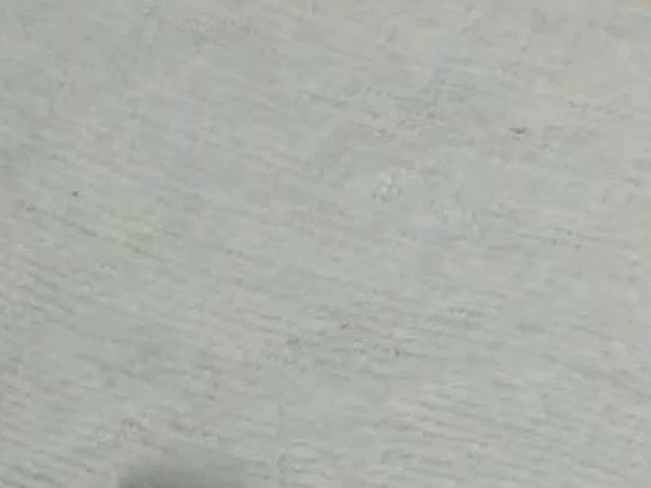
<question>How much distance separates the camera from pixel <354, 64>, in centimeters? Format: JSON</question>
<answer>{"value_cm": 37.4}</answer>
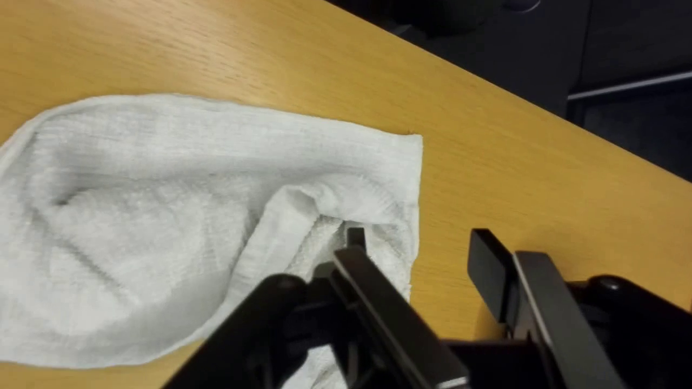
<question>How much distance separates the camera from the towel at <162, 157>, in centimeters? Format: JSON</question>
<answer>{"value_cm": 25.5}</answer>
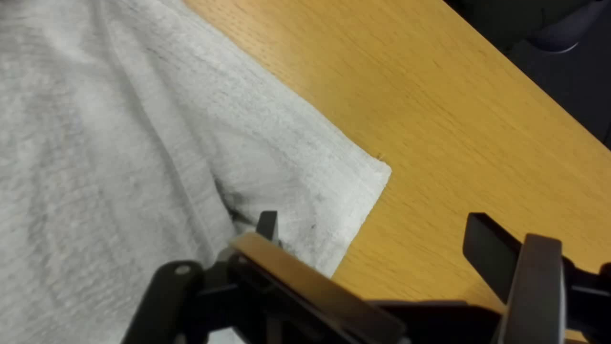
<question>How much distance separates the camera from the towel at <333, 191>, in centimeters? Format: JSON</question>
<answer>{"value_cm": 23.7}</answer>
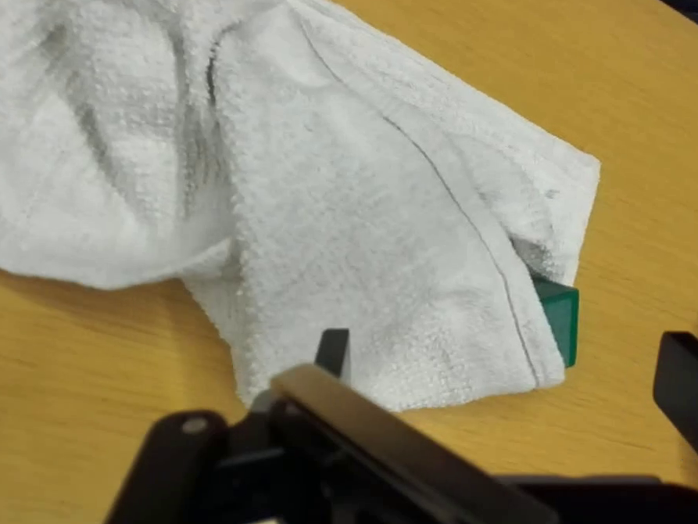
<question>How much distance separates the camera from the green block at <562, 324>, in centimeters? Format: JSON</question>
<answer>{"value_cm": 28.4}</answer>
